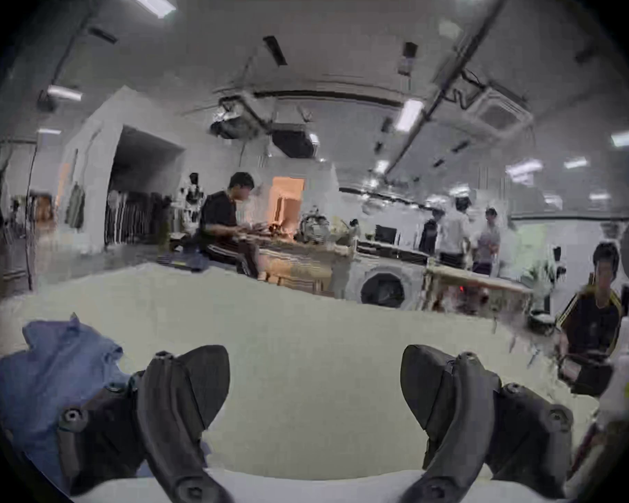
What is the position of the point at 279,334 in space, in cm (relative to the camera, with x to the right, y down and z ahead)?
(-10.2, 24.2, 53.6)

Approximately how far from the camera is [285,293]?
2.908ft

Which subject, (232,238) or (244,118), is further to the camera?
(244,118)

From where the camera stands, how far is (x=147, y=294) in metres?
0.50

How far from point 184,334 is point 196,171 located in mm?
5352

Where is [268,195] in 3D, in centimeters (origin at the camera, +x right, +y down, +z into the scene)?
(-159.4, -193.5, 653.8)

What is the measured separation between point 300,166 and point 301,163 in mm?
104

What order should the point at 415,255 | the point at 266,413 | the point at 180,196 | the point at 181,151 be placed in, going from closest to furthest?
1. the point at 266,413
2. the point at 415,255
3. the point at 180,196
4. the point at 181,151

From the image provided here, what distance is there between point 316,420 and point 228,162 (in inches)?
263.02

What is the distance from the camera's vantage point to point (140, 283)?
552 mm

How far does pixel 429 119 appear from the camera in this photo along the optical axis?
3127 mm

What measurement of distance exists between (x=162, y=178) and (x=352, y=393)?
586.4cm

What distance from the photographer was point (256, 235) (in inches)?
63.27

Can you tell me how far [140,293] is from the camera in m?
0.49

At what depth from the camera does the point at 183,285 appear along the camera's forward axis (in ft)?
2.19

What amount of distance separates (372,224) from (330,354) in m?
7.92

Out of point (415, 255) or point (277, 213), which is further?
point (277, 213)

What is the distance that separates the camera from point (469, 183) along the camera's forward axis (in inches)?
220.81

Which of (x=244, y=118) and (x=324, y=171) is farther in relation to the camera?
(x=324, y=171)

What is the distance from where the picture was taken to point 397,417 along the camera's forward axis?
0.902 ft

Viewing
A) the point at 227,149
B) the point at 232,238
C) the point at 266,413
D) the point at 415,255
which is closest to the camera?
the point at 266,413

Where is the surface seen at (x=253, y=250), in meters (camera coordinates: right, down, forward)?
(-0.576, -0.008, 1.813)

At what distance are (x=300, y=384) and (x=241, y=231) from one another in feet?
4.79
